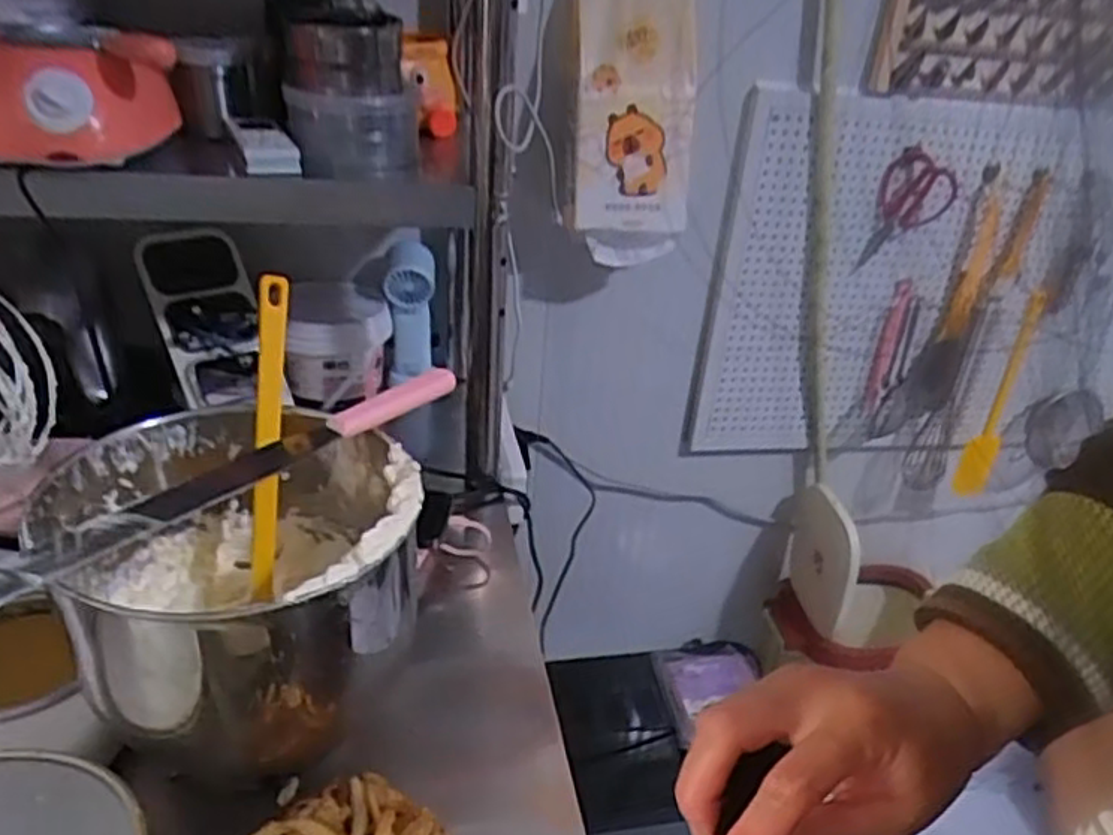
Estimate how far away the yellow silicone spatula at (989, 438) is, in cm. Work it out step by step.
Opposite edges: (1044, 288), (963, 495)
Actual size: about 31.9 cm
Apparent size = sqrt((1044 - 963)^2 + (495 - 288)^2) = 222 px
Focal length: about 890 px
Depth = focal length * actual size / apparent size = 890 * 31.9 / 222 = 127.9 cm
